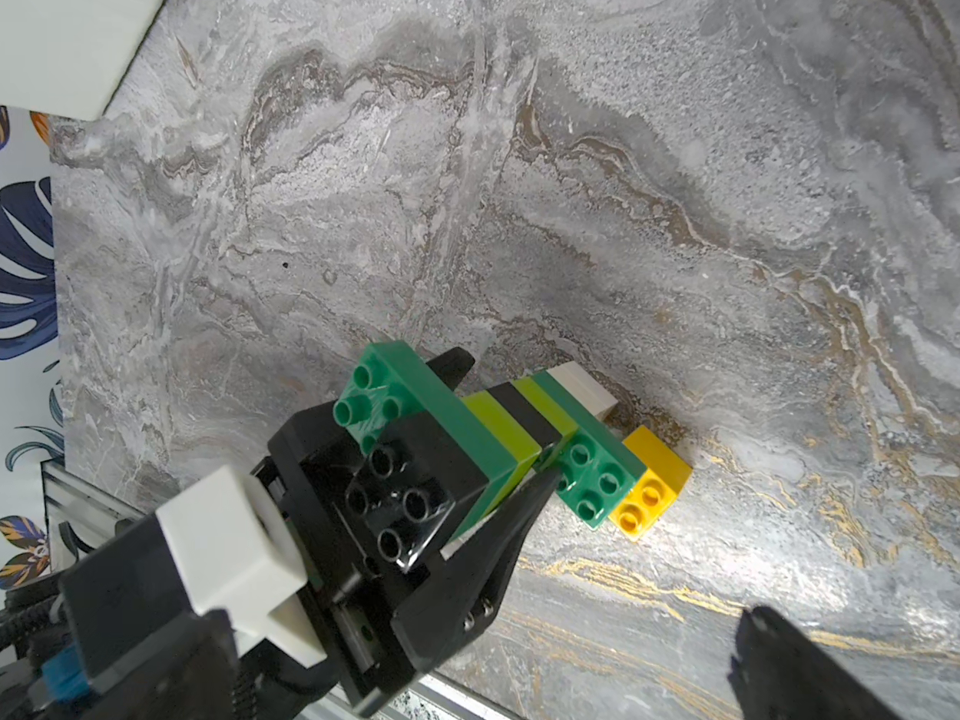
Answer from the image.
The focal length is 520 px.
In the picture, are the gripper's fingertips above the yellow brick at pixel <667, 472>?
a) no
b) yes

a

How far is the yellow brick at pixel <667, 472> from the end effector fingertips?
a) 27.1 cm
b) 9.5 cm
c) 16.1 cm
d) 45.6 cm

c

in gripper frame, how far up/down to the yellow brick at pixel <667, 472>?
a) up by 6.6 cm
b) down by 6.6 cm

b

